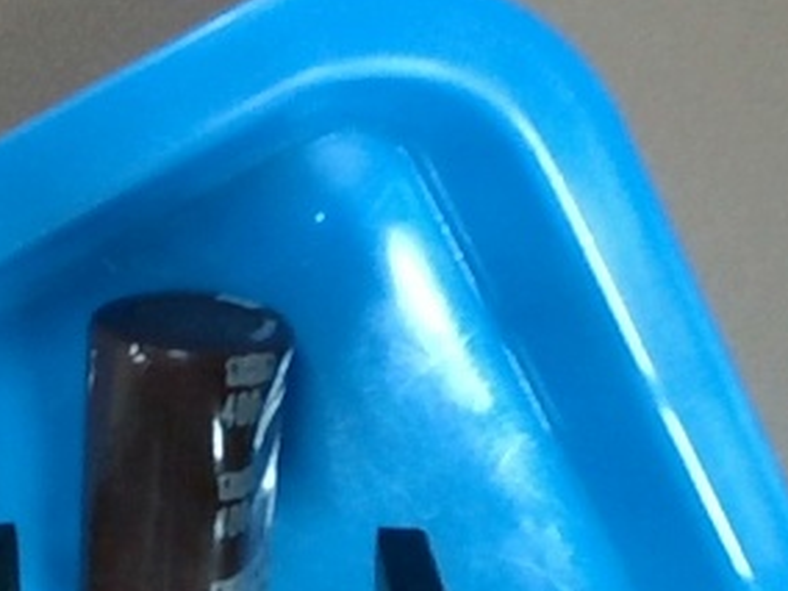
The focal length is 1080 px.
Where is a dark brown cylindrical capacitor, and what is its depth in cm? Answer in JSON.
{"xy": [187, 364], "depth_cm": 14.0}
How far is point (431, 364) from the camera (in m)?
0.172
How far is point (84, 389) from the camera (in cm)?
15.2
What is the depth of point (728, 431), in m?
0.148
